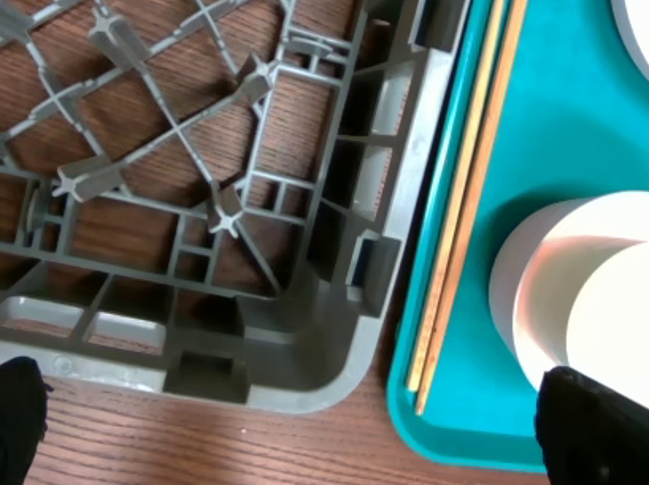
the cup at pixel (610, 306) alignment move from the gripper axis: right 13 centimetres, down 6 centimetres
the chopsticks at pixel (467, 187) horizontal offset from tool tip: right 10 centimetres
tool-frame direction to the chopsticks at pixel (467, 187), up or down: down
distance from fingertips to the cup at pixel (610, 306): 17 centimetres
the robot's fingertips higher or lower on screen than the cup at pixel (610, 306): lower
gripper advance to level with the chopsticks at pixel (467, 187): 19 centimetres
